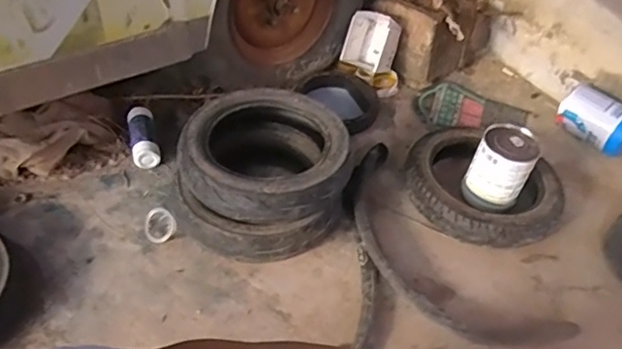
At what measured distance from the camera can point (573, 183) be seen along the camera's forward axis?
1.49m

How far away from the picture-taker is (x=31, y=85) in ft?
3.62

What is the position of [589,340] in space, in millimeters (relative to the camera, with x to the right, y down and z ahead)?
(537, 323, 1088)

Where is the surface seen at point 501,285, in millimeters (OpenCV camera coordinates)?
(403, 238, 1195)

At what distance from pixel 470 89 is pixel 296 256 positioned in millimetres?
867

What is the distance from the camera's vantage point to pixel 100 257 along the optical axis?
1169mm

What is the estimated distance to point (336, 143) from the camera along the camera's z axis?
3.983ft

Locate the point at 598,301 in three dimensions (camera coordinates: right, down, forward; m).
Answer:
(0.591, 0.265, 1.165)

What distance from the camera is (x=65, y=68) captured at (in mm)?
1123

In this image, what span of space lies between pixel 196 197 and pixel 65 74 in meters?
0.36

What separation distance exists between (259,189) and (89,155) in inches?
19.09

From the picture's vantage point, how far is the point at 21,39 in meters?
1.03

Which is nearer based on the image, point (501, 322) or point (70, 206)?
point (501, 322)

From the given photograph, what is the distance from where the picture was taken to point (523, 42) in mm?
1750

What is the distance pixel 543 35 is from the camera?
169.5 cm

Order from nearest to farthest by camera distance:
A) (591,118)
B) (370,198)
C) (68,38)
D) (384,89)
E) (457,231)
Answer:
(68,38) → (457,231) → (370,198) → (591,118) → (384,89)

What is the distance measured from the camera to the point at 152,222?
121.6 cm

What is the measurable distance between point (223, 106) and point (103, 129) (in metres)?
0.36

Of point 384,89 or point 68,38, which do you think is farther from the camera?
point 384,89

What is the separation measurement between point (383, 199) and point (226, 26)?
1.872ft

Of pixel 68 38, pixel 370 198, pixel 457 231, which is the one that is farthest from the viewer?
pixel 370 198

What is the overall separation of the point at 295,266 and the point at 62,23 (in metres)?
0.66

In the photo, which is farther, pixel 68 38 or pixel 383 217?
pixel 383 217
